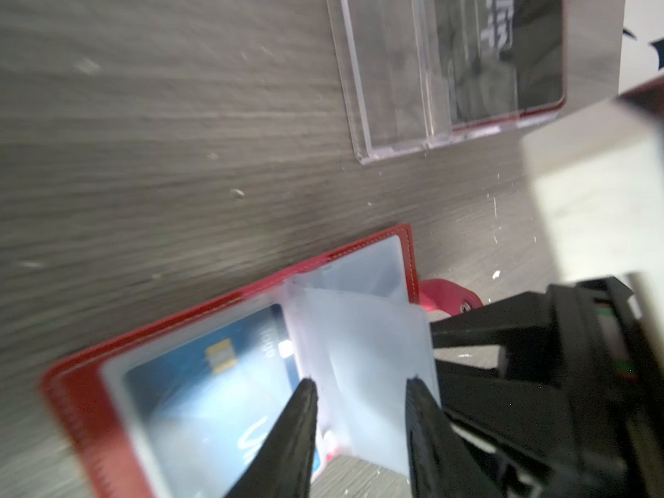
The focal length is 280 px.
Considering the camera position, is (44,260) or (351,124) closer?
(44,260)

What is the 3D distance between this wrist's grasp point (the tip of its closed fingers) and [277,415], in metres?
0.05

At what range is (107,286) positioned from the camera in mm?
99

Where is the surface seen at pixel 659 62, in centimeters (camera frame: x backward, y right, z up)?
(-39.1, 52.9, 28.1)

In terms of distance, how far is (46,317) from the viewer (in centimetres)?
9.3

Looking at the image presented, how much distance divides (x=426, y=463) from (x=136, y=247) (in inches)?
4.28

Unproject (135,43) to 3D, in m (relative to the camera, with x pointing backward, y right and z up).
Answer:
(-0.093, -0.063, 0.062)

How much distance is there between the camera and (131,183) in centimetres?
9.8

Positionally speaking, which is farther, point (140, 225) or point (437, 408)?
point (140, 225)

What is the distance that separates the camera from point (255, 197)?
0.394 feet

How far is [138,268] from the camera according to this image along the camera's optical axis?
0.338ft

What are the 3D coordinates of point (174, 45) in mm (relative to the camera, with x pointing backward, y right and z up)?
(-99, -54, 65)

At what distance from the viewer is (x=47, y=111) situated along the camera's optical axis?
0.283 ft

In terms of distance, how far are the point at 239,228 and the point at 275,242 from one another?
0.66 inches

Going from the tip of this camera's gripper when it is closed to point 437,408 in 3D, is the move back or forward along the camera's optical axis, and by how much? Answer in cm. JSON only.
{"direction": "back", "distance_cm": 1.8}

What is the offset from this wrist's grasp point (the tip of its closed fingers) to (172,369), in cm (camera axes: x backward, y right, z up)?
(-1.3, -6.5, 0.7)

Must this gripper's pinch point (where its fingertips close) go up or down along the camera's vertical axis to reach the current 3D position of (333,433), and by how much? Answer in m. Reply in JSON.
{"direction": "down", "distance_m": 0.042}

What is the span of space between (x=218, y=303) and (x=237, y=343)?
17mm

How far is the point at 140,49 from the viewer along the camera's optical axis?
9.4 centimetres

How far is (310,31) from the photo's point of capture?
0.12 metres

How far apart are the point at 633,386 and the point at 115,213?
165mm

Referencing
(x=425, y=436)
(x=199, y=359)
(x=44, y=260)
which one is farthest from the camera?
(x=199, y=359)

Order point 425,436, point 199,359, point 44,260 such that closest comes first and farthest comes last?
point 425,436, point 44,260, point 199,359

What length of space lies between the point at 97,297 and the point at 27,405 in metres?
0.03

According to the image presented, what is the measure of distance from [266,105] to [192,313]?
83 mm

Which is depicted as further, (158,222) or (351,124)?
(351,124)

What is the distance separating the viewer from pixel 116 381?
0.10 metres
